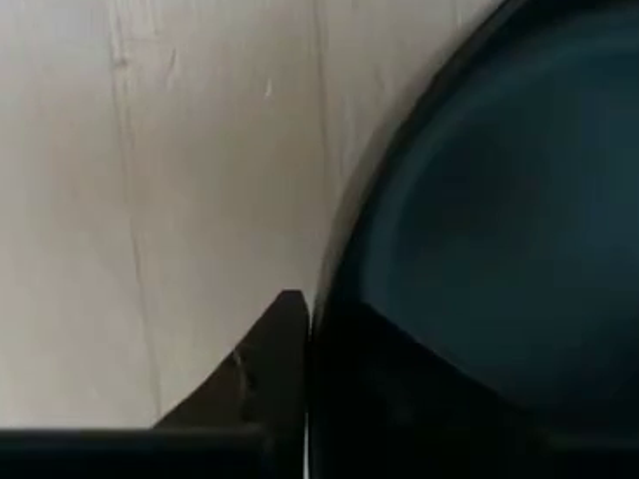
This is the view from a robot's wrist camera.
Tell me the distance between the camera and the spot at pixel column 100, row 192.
I'd say 5.0 inches.
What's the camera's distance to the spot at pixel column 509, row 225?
Maybe 5.2 inches.
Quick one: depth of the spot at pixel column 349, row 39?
Roughly 4.9 inches.
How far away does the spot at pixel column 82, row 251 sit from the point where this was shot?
I'd estimate 5.2 inches.
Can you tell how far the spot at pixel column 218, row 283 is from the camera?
The depth is 5.5 inches.
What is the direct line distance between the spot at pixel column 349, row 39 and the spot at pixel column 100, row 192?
Around 2.6 inches.
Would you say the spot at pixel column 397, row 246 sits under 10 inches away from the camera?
yes
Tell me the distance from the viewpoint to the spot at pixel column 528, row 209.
5.2 inches from the camera.
